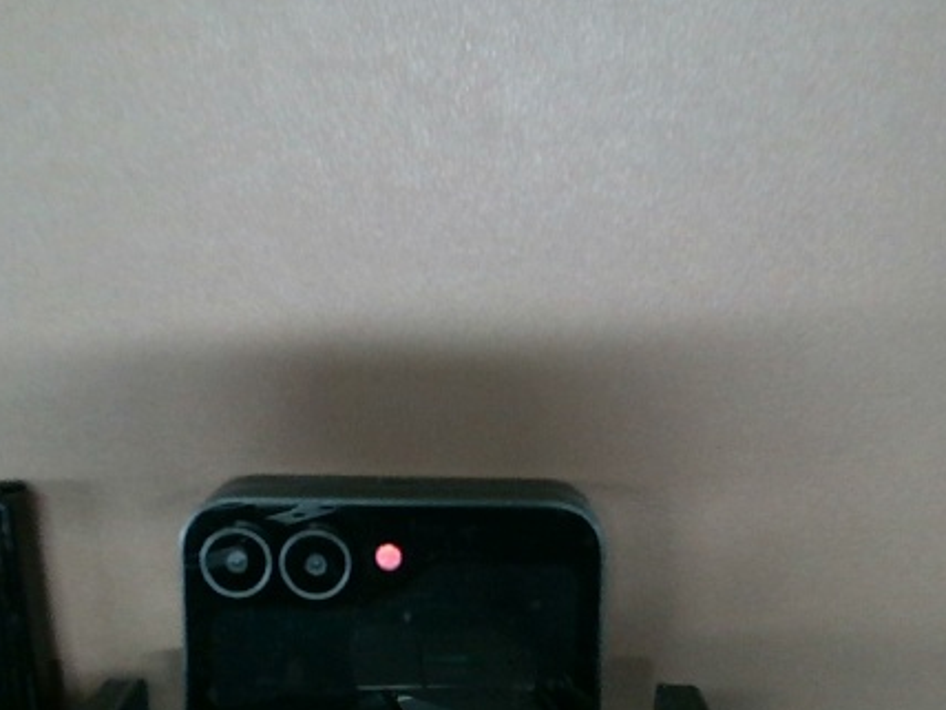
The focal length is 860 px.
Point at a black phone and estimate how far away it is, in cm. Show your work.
Location: (394, 633)
Edge pixels: (186, 687), (597, 687)
Apparent size = 597 − 186 = 411 px
Real size ≈ 6.7 cm
Distance from the camera = focal length × real size ÷ apparent size = 860 × 6.7 ÷ 411 = 14.0 cm
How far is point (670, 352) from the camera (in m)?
0.15
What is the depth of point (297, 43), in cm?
14.4
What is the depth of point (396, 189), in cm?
14.8
